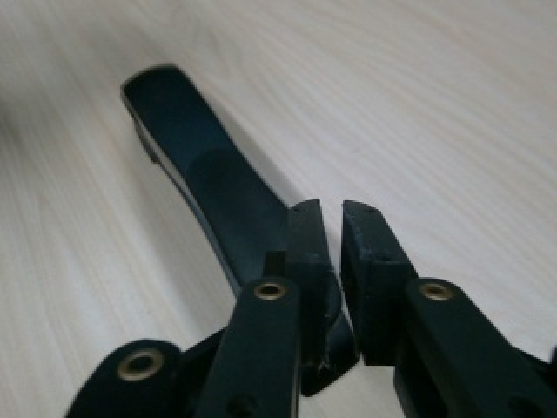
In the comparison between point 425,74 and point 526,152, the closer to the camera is point 526,152.
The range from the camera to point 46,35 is 14.7 in.
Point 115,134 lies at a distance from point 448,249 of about 10.2 in.
